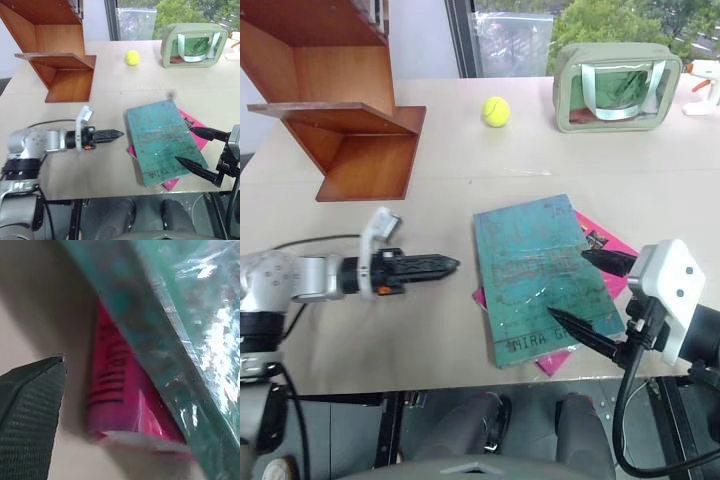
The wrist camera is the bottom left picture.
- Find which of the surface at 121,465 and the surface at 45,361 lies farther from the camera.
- The surface at 121,465
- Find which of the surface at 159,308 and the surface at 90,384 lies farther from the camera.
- The surface at 90,384
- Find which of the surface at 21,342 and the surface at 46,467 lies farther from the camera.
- The surface at 21,342
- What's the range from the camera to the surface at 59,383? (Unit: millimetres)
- 99 mm
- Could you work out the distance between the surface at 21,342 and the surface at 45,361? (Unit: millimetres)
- 30 mm
